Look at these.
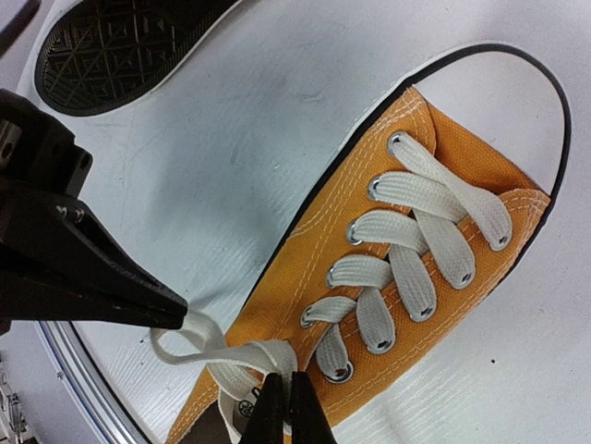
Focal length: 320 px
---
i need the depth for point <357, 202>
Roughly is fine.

About 11 cm

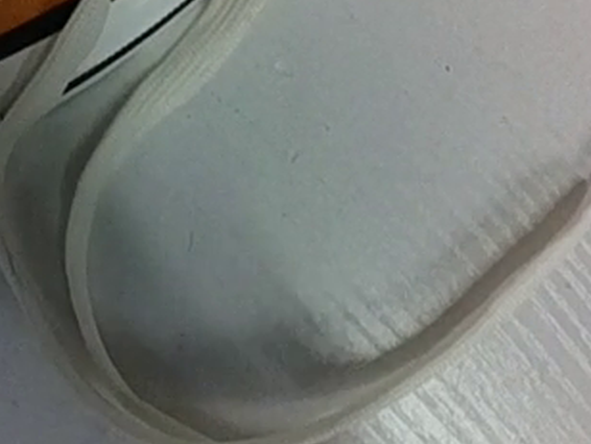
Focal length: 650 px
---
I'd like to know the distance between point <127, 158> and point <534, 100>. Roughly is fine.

About 9 cm

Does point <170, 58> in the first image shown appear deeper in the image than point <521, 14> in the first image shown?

Yep

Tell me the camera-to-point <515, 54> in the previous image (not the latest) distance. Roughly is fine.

About 8 cm

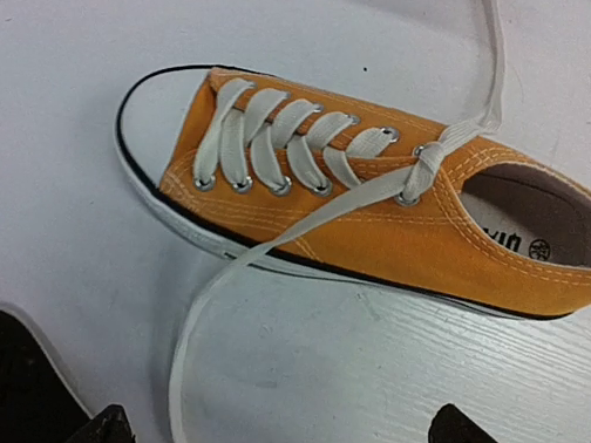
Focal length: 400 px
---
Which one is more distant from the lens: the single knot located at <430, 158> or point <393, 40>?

Point <393, 40>

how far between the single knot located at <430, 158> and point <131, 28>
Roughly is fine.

About 22 cm

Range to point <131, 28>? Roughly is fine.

About 24 cm

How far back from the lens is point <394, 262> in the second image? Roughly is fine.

About 14 cm

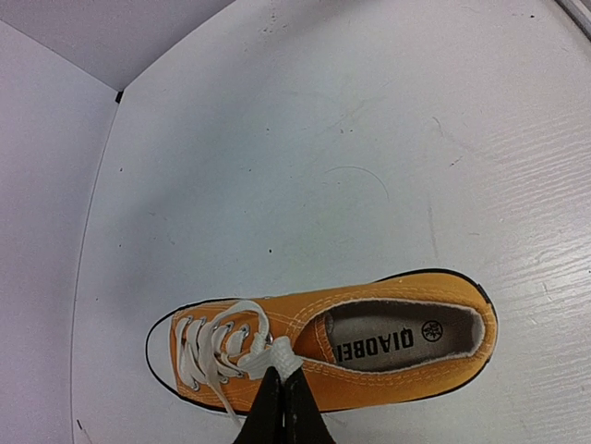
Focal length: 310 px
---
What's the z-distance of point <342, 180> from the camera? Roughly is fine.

About 22 cm

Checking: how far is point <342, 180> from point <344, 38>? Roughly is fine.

About 15 cm

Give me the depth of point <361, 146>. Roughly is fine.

About 22 cm

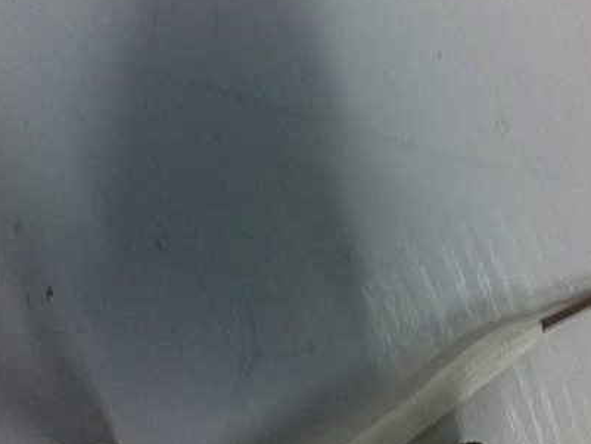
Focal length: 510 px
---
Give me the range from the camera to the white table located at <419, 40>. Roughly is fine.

About 9 cm

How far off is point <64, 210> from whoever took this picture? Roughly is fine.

About 9 cm

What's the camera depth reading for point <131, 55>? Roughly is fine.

About 9 cm

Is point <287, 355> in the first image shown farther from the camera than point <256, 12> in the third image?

Nope

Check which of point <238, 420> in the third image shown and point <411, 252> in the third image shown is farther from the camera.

Point <238, 420> in the third image shown

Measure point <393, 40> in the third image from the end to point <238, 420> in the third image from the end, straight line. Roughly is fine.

About 23 cm

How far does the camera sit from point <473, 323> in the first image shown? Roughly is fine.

About 13 cm

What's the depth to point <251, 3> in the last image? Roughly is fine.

About 9 cm

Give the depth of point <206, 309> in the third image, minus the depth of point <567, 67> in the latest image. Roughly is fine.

10 cm

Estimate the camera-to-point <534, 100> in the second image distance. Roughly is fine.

About 15 cm

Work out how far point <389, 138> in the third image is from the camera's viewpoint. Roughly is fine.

About 14 cm

